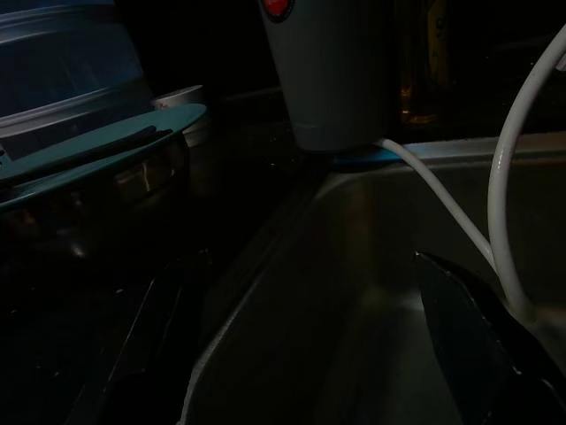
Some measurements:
Compute the depth of point (381, 299) in camera coordinates. Tell me briefly.

Estimated at 435mm.

Find the depth of point (429, 158). Tell me briefly.

Roughly 367mm from the viewpoint.

Need depth of point (58, 46) from the camera. Tell me briefly.

472mm.

How far off is point (266, 251) from whoever took this picture? Tell me briefly.

Roughly 289mm.

depth of point (552, 315)
Tell me briefly.

374mm or so.

Depth to point (340, 327), please. Tell me briefly.

That's 401mm.

How far is point (340, 327) located from point (381, 299)? Tell me briefly.

My estimate is 69mm.

